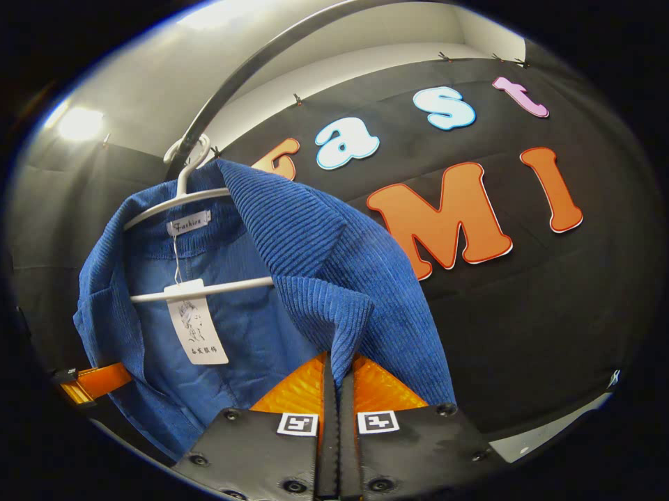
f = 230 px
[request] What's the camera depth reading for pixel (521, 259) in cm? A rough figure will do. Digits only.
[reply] 50
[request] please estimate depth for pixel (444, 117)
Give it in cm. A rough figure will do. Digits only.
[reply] 56
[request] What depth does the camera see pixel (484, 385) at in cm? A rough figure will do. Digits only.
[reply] 52
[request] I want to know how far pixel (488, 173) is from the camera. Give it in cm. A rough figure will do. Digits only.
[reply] 53
